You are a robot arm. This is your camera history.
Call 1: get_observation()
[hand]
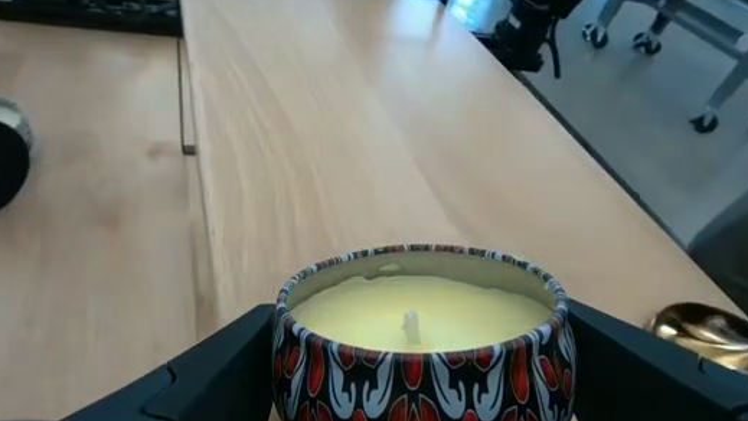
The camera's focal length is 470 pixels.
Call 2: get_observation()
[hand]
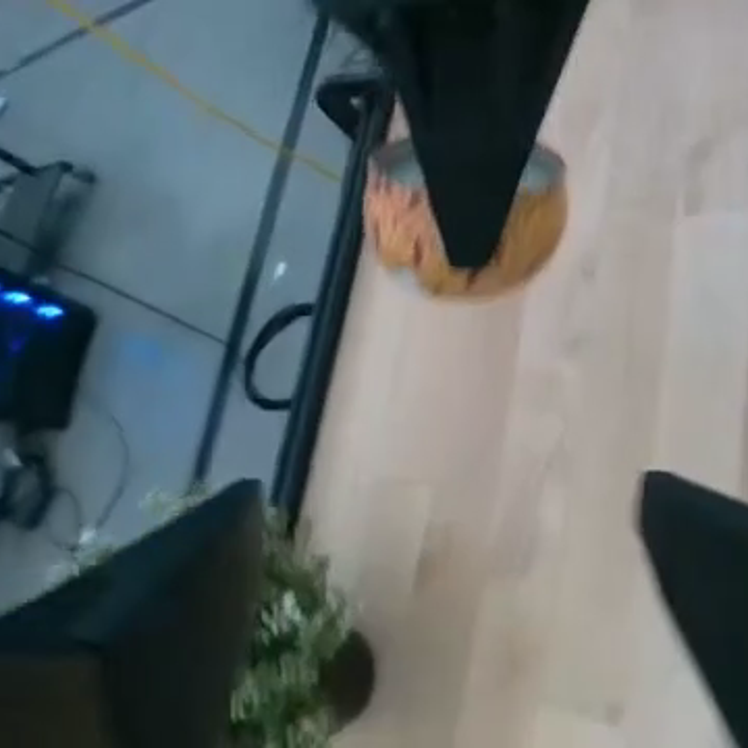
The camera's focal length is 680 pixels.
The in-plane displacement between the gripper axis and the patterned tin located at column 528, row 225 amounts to three centimetres right and three centimetres up.
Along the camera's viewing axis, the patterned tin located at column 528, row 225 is nineteen centimetres out.
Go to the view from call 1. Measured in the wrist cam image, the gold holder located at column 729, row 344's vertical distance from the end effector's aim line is three centimetres down.
